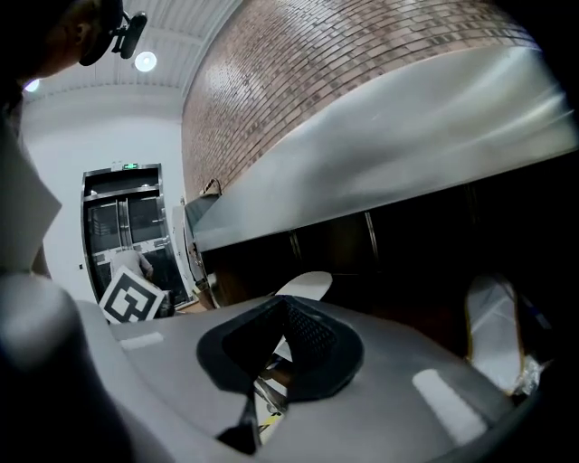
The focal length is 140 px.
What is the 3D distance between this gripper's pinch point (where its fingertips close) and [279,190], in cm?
8.8

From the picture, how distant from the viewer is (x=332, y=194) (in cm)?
8.7

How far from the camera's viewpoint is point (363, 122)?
64mm

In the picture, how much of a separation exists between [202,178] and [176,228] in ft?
3.011

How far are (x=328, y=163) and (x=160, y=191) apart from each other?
12.331 feet

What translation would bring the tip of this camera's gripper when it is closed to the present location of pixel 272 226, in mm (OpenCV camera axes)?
(-6, -55, 24)

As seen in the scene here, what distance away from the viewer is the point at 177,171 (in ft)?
8.853

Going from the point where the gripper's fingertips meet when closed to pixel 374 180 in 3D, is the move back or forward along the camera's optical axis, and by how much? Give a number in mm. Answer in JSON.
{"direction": "back", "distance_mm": 38}

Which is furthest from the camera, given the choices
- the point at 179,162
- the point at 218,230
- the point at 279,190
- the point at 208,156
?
the point at 179,162

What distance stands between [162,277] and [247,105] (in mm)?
3425

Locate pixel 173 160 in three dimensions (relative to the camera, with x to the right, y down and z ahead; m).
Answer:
(-2.814, -1.705, 2.627)

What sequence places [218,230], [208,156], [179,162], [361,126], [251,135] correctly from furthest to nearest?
[179,162] → [208,156] → [251,135] → [218,230] → [361,126]

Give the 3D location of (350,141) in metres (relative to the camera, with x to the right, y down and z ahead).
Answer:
(0.040, -0.054, 0.072)

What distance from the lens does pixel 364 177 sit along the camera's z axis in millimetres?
72

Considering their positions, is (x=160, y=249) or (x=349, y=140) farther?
(x=160, y=249)

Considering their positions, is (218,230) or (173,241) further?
(173,241)

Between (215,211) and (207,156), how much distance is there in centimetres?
179.7

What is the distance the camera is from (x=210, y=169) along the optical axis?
4.877ft

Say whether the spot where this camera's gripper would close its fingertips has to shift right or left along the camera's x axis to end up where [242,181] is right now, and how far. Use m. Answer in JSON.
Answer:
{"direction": "left", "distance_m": 0.044}

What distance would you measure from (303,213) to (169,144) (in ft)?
14.596

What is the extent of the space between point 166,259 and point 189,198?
143.1 cm

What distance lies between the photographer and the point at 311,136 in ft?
0.288

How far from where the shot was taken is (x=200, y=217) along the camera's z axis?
2.743 feet

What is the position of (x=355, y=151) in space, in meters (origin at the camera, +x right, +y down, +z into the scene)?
(0.042, -0.047, 0.072)

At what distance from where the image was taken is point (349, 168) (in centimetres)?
7.6

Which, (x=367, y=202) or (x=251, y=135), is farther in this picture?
(x=251, y=135)

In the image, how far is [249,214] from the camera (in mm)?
154
